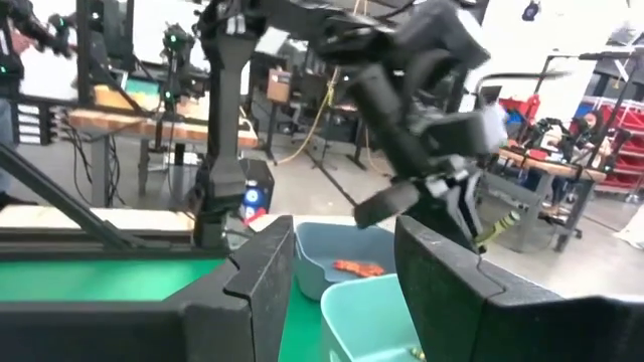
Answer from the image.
closer: point column 154, row 163 or point column 525, row 20: point column 154, row 163
deeper object, point column 611, row 243 vs point column 358, row 235: point column 611, row 243
est. distance point column 397, row 288 to point column 406, row 124 (inches): 9
point column 406, row 124-point column 397, row 288 closer to camera: point column 406, row 124
point column 451, row 323 observed depth (inches): 3
